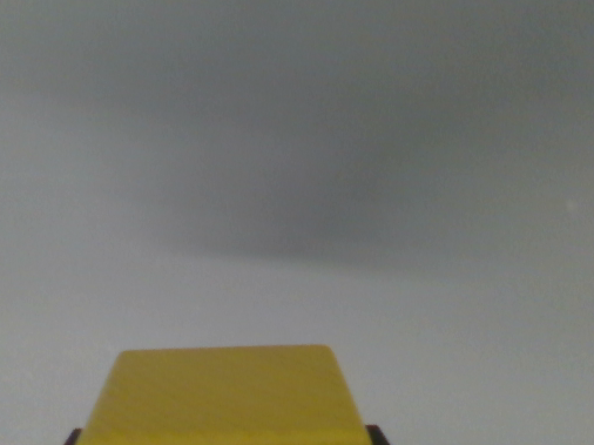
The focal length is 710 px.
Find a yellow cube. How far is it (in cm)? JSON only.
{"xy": [220, 412], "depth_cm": 11.7}
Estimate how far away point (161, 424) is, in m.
0.11
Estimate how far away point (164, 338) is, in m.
0.24
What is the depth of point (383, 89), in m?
0.24
